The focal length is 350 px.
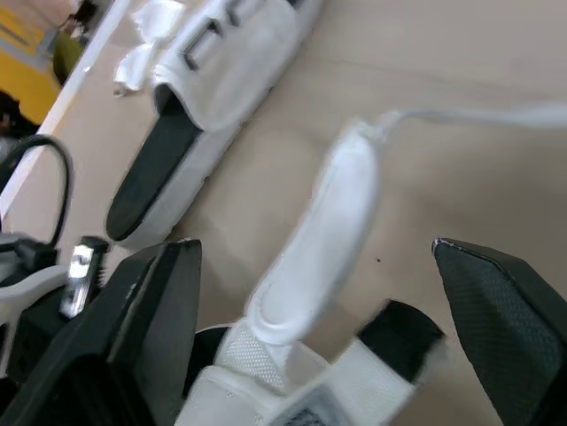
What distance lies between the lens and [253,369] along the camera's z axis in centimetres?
12.6

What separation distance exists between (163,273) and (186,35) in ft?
0.653

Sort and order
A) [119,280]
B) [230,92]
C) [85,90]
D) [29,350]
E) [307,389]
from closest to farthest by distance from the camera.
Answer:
[119,280], [307,389], [29,350], [230,92], [85,90]

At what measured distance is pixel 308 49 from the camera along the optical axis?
259 millimetres

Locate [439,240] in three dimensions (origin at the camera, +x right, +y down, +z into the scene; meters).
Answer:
(0.044, 0.007, 0.096)

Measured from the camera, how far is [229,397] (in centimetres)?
12.3

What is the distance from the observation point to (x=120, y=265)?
0.245 ft

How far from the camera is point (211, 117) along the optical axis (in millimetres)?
240

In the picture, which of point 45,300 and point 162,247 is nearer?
point 162,247

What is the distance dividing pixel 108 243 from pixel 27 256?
0.213ft

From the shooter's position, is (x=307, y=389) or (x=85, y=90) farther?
(x=85, y=90)

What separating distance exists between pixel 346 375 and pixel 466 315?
3.8 centimetres

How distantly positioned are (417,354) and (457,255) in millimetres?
31

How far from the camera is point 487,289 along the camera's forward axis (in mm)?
74

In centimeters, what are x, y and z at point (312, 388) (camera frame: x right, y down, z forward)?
(0.9, 5.1, 10.3)

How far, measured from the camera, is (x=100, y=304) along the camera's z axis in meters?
0.063

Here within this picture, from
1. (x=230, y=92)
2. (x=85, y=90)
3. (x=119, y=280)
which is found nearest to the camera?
(x=119, y=280)

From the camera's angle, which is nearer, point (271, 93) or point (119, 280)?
point (119, 280)

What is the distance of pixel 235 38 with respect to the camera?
0.754 ft

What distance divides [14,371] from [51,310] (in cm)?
3.3

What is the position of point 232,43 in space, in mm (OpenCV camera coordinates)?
(-33, -114, 229)

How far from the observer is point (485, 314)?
0.075 metres

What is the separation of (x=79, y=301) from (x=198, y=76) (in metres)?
0.148
